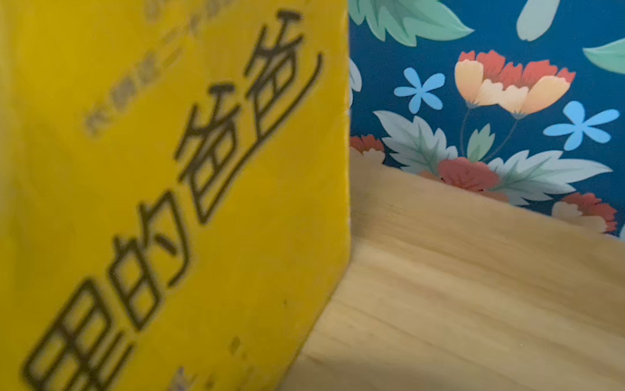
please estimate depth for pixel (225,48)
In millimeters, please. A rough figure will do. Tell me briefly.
It's about 70 mm away.
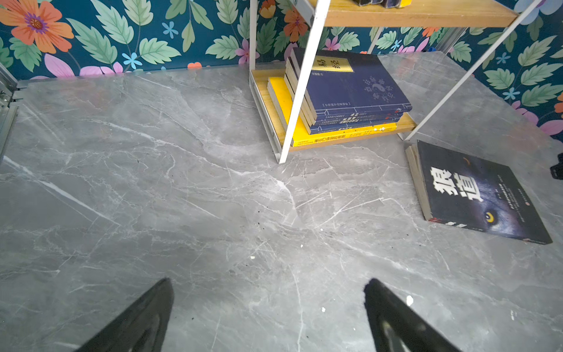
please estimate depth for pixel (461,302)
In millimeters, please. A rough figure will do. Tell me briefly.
It's about 265 mm away.
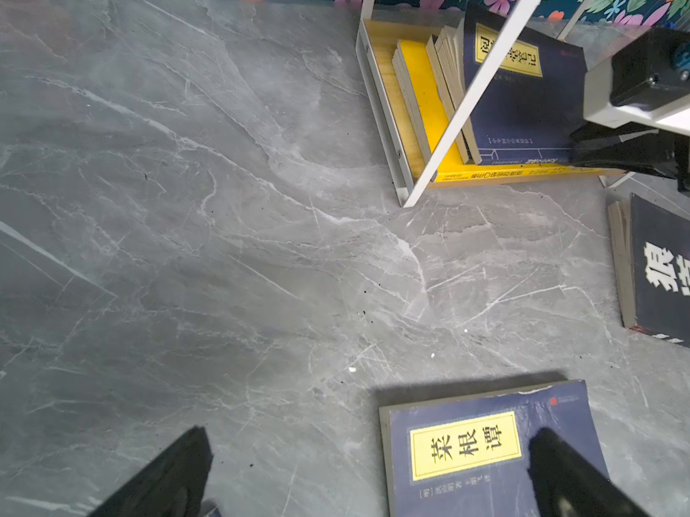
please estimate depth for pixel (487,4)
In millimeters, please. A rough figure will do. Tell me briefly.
It's about 472 mm away.
